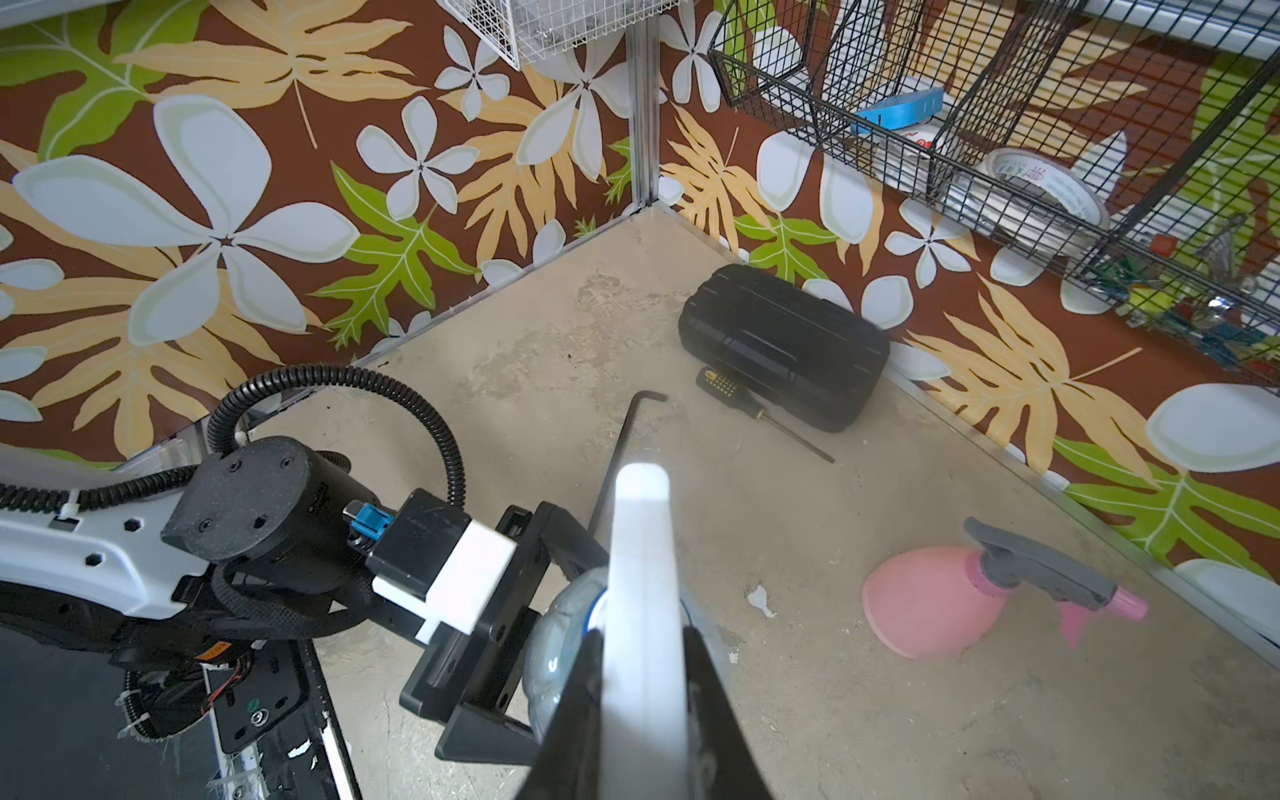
Estimate the physical length of the black case from the picture.
[A] 24.1 cm
[B] 49.7 cm
A
Estimate the black case's real width, not how big it looks in the image.
[A] 14.2 cm
[B] 24.4 cm
A
Give an estimate of the distance between the black case at (x=797, y=348) and the pink bottle at (x=935, y=595).
[A] 13.6 cm
[B] 115.2 cm
[C] 27.8 cm
[D] 56.6 cm
C
Estimate depth: the pink bottle.
[A] 25.0 cm
[B] 36.2 cm
B
